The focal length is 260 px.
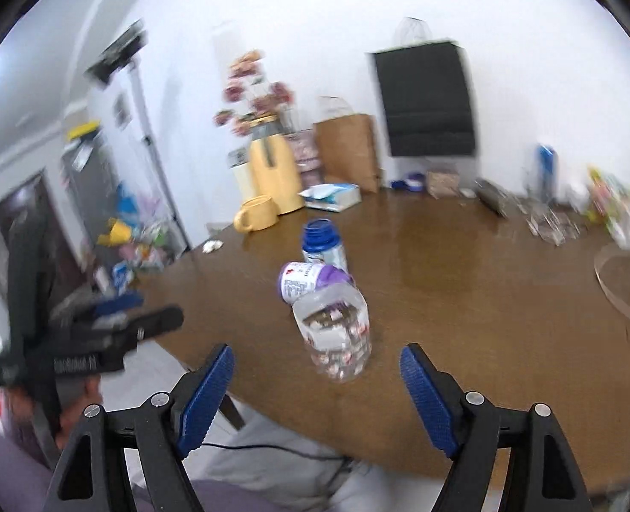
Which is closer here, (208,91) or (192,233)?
(208,91)

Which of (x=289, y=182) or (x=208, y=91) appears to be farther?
(x=208, y=91)

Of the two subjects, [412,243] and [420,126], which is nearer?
[412,243]

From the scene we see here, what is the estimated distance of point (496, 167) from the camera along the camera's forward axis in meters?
0.629

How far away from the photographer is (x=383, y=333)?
311 millimetres

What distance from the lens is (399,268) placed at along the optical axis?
0.425 m

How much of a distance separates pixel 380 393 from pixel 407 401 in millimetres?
30

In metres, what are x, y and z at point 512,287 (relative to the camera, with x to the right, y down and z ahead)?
(0.298, 0.042, 0.314)

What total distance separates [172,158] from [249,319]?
1472mm

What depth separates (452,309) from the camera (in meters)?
0.313

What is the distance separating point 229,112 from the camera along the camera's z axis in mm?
855

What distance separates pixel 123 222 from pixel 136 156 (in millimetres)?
700

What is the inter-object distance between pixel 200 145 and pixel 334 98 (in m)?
0.808

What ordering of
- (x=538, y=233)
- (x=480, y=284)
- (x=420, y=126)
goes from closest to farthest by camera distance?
(x=480, y=284), (x=538, y=233), (x=420, y=126)

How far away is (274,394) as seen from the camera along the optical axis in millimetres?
262

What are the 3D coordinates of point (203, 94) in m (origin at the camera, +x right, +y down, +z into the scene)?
(-0.545, -0.806, 1.038)

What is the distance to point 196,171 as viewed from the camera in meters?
1.347

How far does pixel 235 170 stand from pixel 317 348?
645 millimetres

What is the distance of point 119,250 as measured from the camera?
2077 mm

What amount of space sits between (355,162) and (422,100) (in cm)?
31.5

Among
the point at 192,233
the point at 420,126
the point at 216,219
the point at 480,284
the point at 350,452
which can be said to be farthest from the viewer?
the point at 192,233

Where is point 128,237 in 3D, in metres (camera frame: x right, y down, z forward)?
(-1.687, -0.199, 1.944)

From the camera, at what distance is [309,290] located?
0.342m
